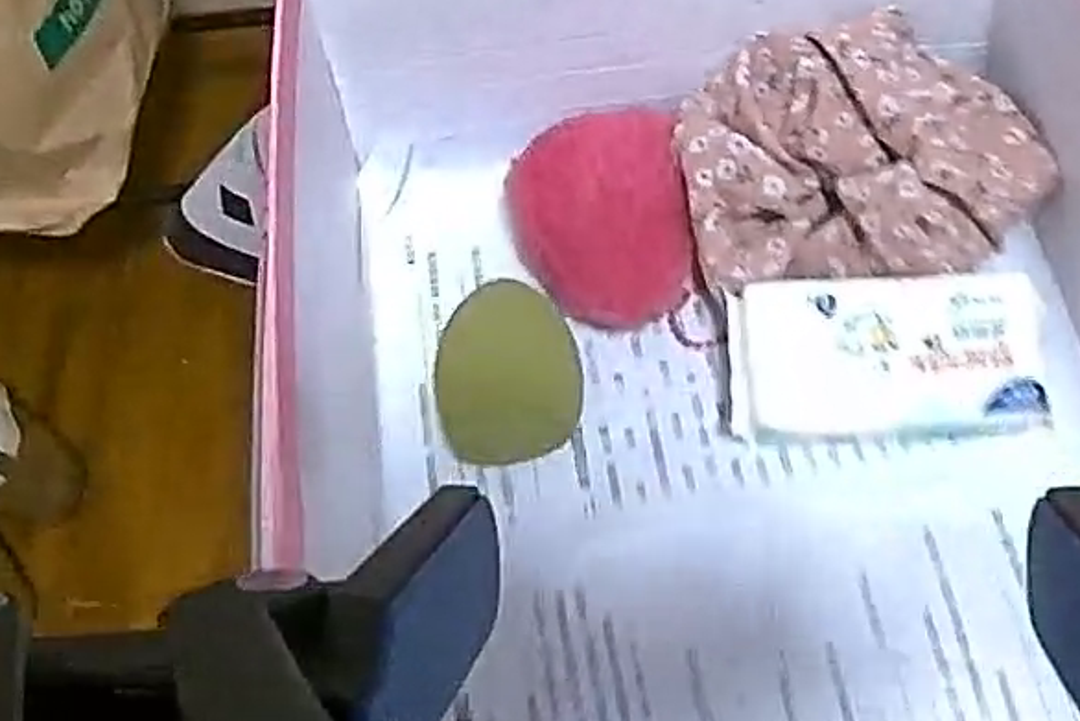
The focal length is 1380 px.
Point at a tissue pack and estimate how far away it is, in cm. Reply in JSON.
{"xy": [892, 358], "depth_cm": 35.5}
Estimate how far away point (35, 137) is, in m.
0.95
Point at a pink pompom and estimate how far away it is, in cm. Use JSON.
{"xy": [601, 220], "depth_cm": 36.6}
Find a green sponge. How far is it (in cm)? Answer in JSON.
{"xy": [509, 377], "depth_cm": 34.4}
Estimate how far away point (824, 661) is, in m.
0.33
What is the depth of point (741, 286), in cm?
36.9
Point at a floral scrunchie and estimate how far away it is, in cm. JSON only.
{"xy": [856, 165], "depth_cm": 38.2}
